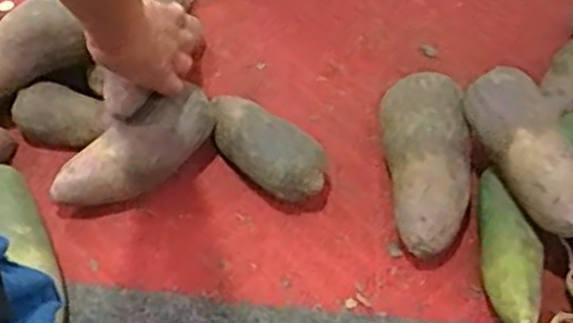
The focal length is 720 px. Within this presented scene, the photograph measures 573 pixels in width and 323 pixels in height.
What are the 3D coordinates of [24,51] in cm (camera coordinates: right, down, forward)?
(-26.3, -11.1, 70.2)

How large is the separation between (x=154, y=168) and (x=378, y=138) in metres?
0.24

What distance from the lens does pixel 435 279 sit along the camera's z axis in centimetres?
66.7

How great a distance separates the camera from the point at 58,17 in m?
0.69

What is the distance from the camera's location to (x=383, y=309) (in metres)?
0.65

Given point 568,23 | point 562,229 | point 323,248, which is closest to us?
point 562,229

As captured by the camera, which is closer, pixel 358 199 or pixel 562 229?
pixel 562 229

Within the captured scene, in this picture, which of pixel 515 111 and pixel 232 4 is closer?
pixel 515 111

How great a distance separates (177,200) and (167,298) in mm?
112

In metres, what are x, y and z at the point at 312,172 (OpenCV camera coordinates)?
(0.024, 0.010, 0.677)

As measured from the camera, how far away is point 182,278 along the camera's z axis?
0.67m

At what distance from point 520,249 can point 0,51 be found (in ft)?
1.73

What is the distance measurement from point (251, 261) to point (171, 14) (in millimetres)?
242

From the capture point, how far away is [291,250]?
2.249 feet

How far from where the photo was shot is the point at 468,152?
0.69 meters

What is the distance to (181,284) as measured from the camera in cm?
66.7

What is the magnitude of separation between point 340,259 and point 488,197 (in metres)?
0.15

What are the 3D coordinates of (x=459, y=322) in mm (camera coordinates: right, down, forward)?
(150, 140, 638)

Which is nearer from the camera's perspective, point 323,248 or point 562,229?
point 562,229

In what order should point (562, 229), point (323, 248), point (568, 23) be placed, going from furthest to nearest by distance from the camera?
point (568, 23) → point (323, 248) → point (562, 229)

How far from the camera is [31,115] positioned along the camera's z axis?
0.73 metres

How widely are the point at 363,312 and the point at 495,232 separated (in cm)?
14.2

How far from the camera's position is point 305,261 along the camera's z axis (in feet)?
2.21
